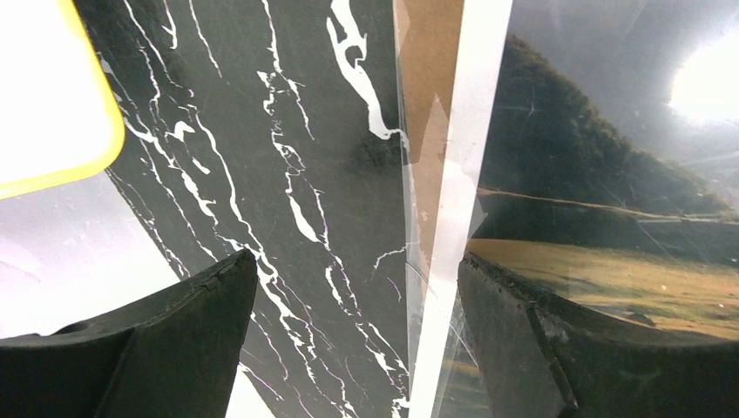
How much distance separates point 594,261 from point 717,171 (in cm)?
4.3

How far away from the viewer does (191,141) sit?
0.630 ft

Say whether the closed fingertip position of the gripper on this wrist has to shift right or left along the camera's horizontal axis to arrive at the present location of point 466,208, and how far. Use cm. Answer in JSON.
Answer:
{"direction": "right", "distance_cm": 4.1}

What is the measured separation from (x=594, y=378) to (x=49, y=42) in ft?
0.680

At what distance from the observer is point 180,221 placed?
24.0cm

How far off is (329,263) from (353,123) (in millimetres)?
81

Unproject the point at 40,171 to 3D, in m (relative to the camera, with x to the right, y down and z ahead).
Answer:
(-0.142, -0.018, 0.164)

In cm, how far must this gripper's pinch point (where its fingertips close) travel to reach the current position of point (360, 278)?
4.5

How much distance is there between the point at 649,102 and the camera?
0.318ft

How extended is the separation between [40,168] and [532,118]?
200mm

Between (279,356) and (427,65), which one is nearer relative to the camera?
(427,65)

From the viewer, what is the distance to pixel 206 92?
169mm

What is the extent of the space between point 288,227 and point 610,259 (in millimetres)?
140

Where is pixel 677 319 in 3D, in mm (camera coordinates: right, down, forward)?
(106, 36, 125)

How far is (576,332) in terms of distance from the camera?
7.0 centimetres

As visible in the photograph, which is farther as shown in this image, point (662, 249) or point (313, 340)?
point (313, 340)

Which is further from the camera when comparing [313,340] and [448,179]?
[313,340]

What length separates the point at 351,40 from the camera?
12.7 cm

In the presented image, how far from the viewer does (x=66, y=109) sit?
159 millimetres

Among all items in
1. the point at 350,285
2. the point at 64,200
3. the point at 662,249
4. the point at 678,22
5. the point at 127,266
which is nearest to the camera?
the point at 678,22

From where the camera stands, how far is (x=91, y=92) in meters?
0.161

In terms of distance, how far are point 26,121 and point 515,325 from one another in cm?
19.9

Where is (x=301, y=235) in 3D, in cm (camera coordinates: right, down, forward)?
(-3.2, 1.2, 19.4)

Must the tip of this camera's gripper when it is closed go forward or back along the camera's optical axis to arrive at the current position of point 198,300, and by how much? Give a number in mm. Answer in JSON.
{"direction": "back", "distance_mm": 54}

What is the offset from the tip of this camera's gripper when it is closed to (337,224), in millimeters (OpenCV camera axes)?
(-9, -12, 28)

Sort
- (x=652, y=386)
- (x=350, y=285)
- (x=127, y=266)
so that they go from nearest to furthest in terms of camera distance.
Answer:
(x=652, y=386) → (x=350, y=285) → (x=127, y=266)

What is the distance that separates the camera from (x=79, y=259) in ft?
0.941
